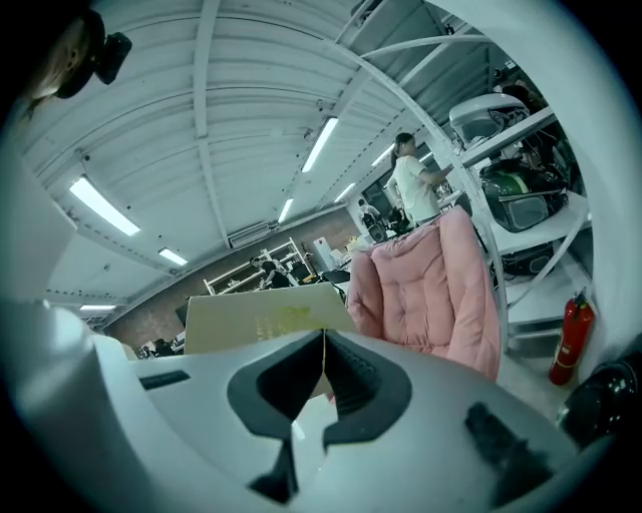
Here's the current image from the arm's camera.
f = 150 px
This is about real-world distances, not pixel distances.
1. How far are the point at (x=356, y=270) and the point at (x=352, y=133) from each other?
Best guess: 336 centimetres.
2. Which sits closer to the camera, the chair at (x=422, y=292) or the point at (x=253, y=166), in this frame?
The nearer one is the chair at (x=422, y=292).
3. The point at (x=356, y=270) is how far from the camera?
Around 81 centimetres.
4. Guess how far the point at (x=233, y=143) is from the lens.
The point at (x=233, y=143) sits about 162 centimetres away.
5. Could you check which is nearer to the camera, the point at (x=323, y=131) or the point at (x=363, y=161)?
The point at (x=323, y=131) is the nearer one.
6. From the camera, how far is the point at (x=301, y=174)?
It's about 319 centimetres away.
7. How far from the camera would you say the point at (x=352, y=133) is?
I'd say 273 centimetres.
